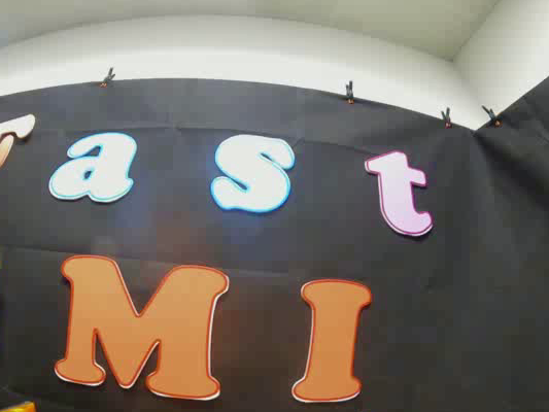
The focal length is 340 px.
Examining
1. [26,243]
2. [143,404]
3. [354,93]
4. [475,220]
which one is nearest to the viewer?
[143,404]

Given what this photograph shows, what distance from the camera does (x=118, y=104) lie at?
836 mm

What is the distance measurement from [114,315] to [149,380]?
16.0cm

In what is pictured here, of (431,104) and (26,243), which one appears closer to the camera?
(26,243)

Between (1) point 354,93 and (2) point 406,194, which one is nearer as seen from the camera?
(2) point 406,194

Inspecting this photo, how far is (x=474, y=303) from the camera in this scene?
66.1 centimetres

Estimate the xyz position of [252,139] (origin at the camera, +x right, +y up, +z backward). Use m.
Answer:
(-0.052, 0.194, -0.824)

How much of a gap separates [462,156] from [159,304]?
98.3 cm

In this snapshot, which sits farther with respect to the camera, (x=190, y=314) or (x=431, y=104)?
(x=431, y=104)

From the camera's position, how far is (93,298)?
21.95 inches

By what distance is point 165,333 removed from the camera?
0.55m

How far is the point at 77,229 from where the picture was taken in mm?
626

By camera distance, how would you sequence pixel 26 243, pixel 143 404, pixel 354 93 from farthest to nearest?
pixel 354 93 → pixel 26 243 → pixel 143 404

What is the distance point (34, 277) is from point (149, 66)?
98.4cm

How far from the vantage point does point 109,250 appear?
61.4cm

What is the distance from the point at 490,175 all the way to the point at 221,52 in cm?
113.4

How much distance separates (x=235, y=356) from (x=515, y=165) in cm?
105.2

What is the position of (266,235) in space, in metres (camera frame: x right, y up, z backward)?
(-0.017, -0.068, -0.677)

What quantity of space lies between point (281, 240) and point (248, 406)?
386 mm

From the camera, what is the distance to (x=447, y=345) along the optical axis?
0.61m

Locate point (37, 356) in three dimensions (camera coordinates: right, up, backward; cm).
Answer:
(-49.5, -32.2, -48.1)

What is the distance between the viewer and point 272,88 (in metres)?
0.94

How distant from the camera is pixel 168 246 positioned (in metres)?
0.64
